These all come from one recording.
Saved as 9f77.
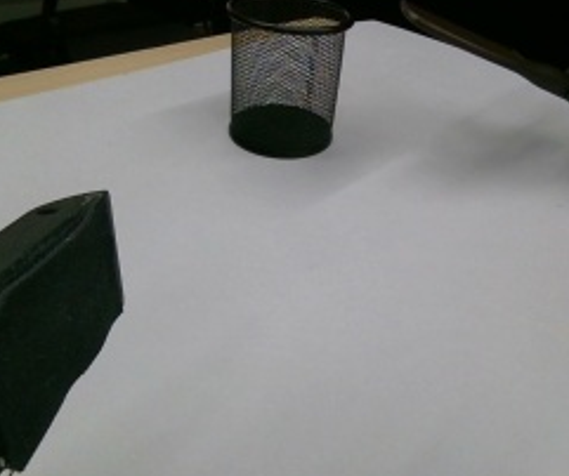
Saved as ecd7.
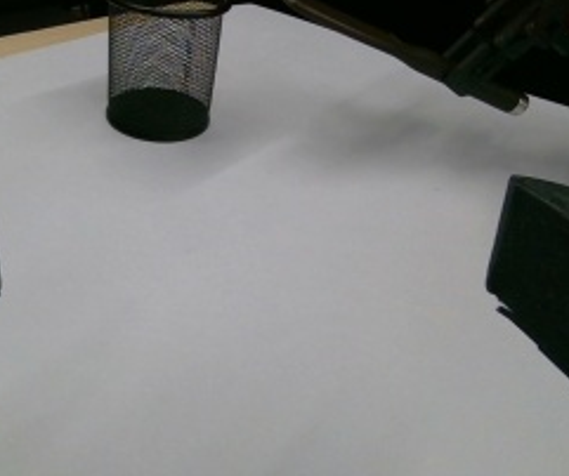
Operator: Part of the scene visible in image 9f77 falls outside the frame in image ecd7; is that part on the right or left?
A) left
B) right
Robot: A
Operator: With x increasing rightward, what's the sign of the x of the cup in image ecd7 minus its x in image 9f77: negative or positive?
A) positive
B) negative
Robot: B
